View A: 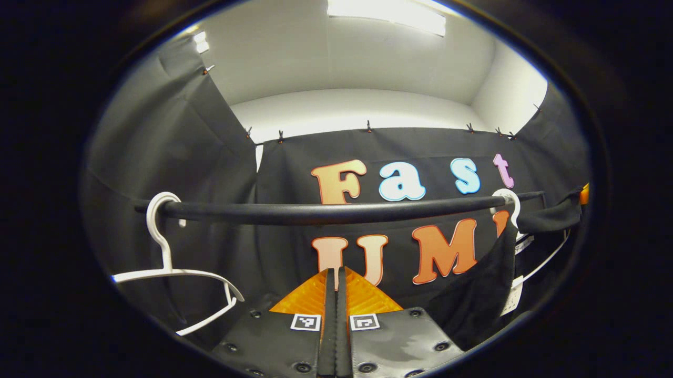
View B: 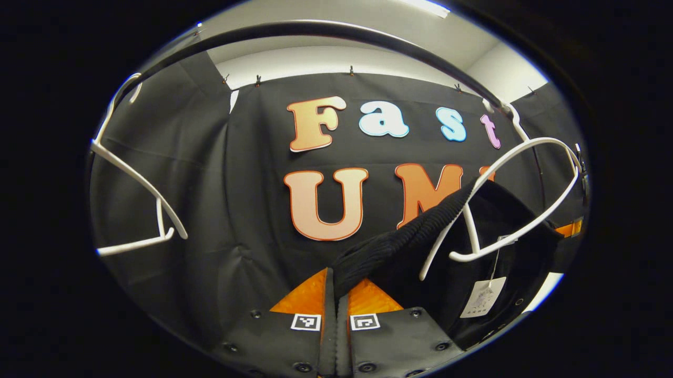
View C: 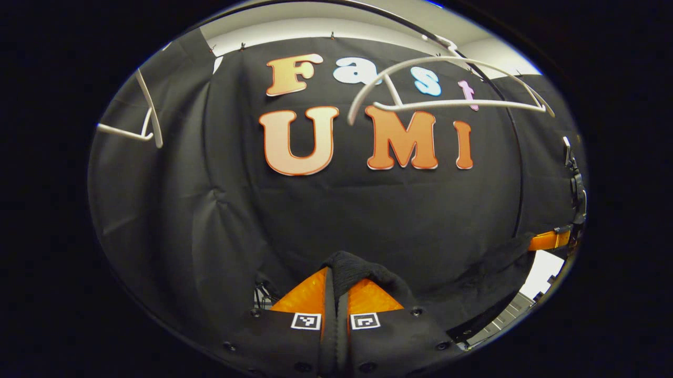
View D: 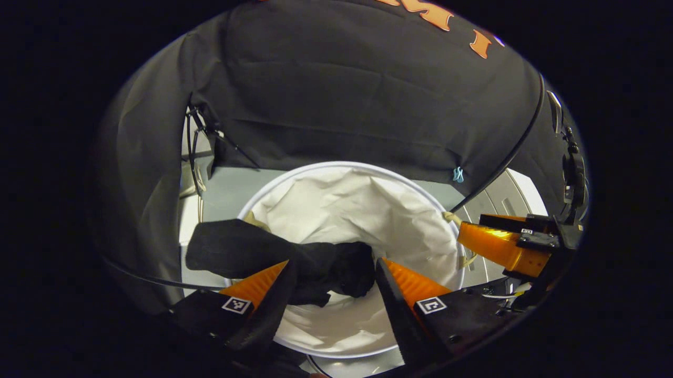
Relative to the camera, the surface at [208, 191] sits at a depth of 63.9 cm.
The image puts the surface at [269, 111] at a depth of 60.5 cm.
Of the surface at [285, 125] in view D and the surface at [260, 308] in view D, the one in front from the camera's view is the surface at [260, 308] in view D.
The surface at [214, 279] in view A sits 37.5 cm from the camera.
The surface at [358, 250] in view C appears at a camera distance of 73.7 cm.
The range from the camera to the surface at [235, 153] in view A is 70.4 cm.
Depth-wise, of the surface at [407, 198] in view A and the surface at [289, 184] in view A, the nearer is the surface at [407, 198] in view A.
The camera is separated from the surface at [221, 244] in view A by 46.3 cm.
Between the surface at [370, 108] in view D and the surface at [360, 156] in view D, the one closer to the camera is the surface at [370, 108] in view D.
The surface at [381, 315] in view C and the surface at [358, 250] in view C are 72.1 cm apart.
